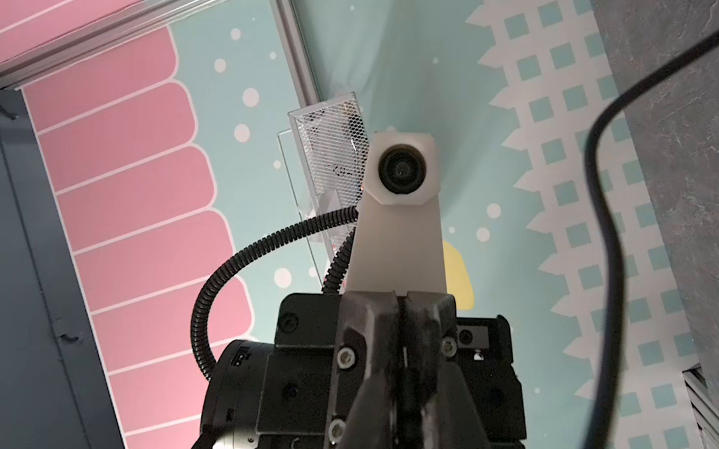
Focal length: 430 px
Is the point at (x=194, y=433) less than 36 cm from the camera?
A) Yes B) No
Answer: B) No
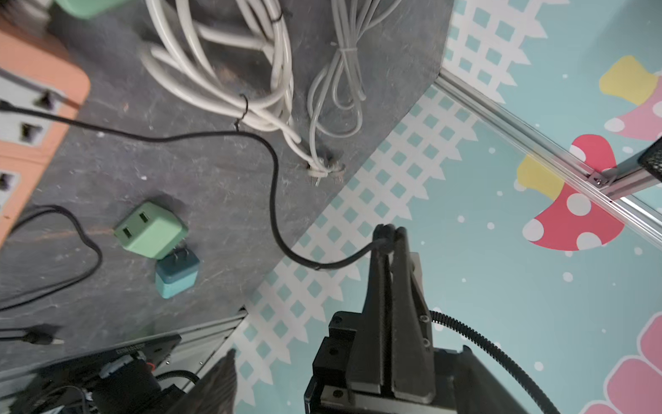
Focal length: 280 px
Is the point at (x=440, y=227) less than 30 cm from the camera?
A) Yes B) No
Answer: B) No
